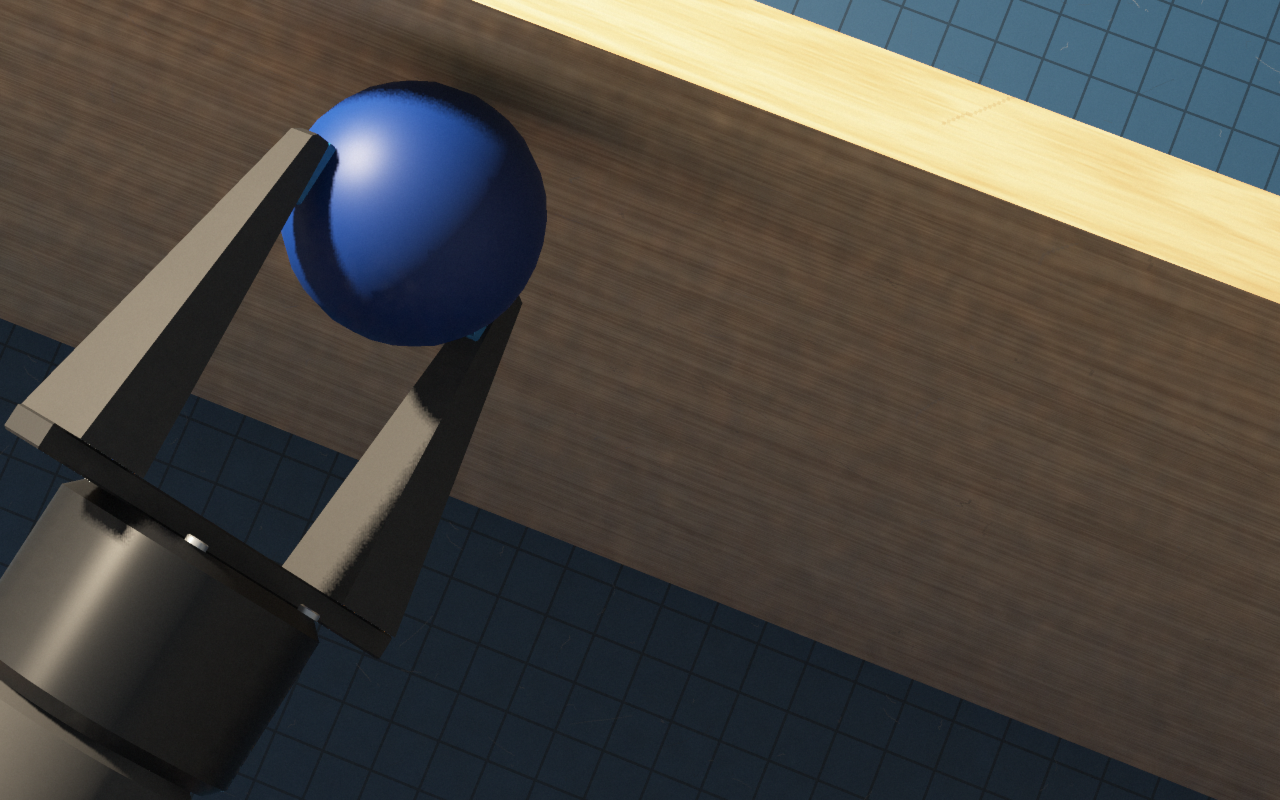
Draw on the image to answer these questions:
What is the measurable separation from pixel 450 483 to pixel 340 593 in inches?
1.37

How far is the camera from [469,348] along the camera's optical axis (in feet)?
2.01

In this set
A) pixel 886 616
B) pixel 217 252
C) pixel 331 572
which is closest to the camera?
pixel 217 252

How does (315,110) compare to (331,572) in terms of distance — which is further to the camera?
(315,110)

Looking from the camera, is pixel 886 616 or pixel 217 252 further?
pixel 886 616

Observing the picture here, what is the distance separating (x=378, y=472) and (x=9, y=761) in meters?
0.11

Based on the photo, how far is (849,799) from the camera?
1340 millimetres

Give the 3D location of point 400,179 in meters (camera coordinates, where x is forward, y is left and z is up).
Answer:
(0.568, 0.049, 0.045)

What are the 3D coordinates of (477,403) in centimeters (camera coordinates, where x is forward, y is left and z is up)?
(61.3, 3.6, -0.1)

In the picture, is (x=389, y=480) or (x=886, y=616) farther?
(x=886, y=616)

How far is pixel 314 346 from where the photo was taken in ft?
3.52

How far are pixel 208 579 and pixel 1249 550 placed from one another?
1.060 feet

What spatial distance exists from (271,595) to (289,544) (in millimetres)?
809

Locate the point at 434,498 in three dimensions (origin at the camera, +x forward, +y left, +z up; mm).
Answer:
(609, 45, -22)

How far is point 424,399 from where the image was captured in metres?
0.61

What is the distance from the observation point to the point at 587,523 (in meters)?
1.26

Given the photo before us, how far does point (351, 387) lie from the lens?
1.14m

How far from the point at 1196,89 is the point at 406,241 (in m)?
0.90

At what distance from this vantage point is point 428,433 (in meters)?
0.61

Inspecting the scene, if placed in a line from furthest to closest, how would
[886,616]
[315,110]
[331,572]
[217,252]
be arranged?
[886,616], [315,110], [331,572], [217,252]

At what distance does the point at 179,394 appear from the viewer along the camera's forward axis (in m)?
0.56

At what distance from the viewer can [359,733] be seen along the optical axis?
135.3 centimetres

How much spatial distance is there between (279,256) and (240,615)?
364 mm
